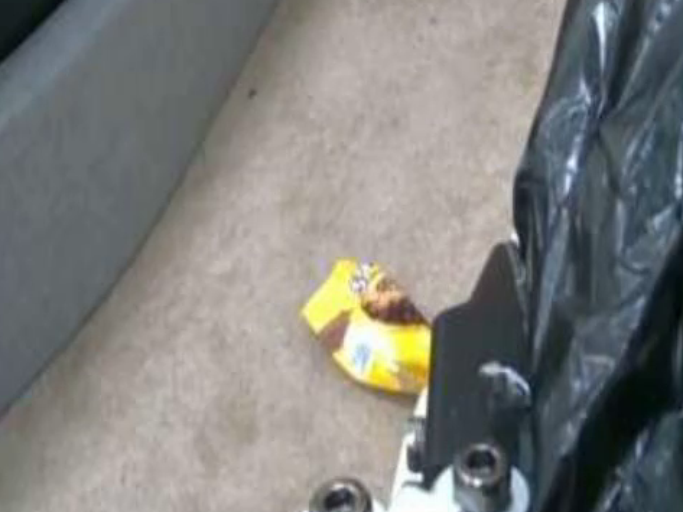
Q: Locate a yellow wrapper and estimate the distance from the camera (centimeters). (Use "None" if it's out of view.)
A: x=368, y=326, 57.3cm
